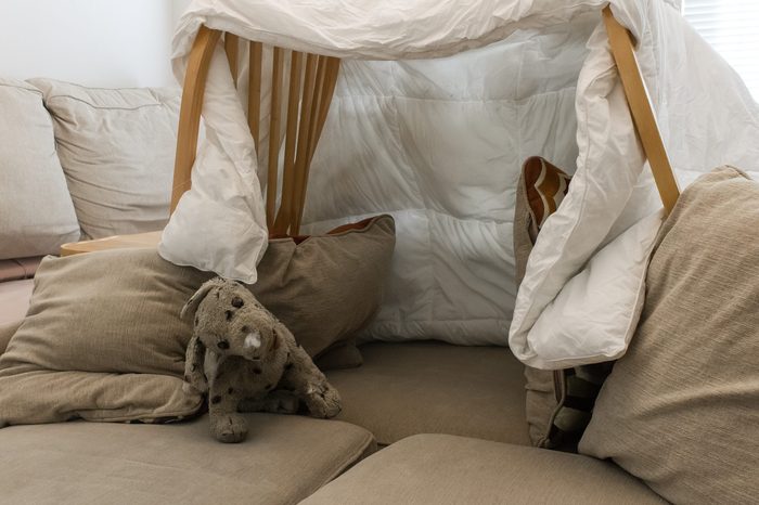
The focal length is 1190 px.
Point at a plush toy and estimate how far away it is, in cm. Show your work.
Location: (247, 362)
Edge pixels: (191, 299), (314, 416)
Size in pixels = sqrt((314 - 191)^2 + (416 - 299)^2) = 170 px
Real size: about 27.7 cm
Distance = focal length * real size / size in pixels = 1190 * 27.7 / 170 = 193.9 cm
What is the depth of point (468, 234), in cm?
235.9
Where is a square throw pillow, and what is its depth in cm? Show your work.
Location: (542, 386)
Edge pixels: (531, 158), (564, 447)
Size in pixels = sqrt((564 - 531)^2 + (447 - 158)^2) = 291 px
Real size: about 47.8 cm
Distance = focal length * real size / size in pixels = 1190 * 47.8 / 291 = 195.5 cm
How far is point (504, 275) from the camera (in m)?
2.33
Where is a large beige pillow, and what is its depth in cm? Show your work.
Location: (115, 153)
Edge pixels: (94, 88), (140, 232)
Size in pixels = sqrt((140 - 94)^2 + (232 - 88)^2) = 151 px
Real size: about 37.5 cm
Distance = focal length * real size / size in pixels = 1190 * 37.5 / 151 = 295.5 cm
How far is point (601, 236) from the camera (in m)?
1.83
